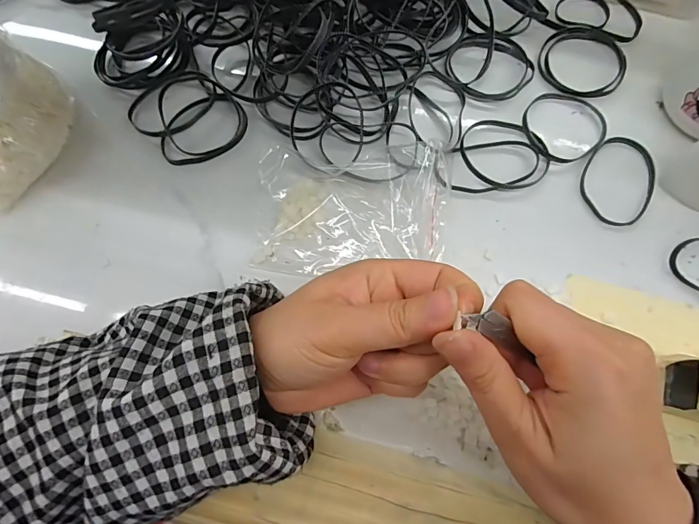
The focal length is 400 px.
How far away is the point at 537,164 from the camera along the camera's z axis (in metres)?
0.283

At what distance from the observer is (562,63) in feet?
1.017

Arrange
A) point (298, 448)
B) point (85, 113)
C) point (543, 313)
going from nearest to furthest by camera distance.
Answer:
point (543, 313) → point (298, 448) → point (85, 113)

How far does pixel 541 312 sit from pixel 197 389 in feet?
0.489

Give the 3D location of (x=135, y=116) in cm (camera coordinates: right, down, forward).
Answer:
(-16.3, -11.1, 30.4)

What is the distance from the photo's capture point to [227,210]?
0.280 m

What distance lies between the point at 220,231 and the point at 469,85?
8.47 inches

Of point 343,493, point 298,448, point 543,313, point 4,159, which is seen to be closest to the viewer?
point 543,313

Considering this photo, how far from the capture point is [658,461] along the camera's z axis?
15.4 cm

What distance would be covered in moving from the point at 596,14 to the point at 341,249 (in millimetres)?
283

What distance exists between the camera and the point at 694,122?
27.6 cm

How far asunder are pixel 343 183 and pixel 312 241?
4.7cm

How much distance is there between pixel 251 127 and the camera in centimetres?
30.1

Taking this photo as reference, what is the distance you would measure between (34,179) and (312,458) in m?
0.266

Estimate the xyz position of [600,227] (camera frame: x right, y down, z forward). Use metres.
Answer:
(0.172, -0.024, 0.274)

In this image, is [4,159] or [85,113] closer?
[4,159]

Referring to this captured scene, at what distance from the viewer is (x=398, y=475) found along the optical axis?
0.230 meters

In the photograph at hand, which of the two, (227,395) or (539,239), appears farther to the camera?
(539,239)

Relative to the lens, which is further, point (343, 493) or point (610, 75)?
point (610, 75)

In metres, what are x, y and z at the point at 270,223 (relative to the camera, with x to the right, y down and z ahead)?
(-0.055, -0.027, 0.275)

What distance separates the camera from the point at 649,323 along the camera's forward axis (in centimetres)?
25.7

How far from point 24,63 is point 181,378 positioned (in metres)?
0.243

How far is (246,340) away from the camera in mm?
178
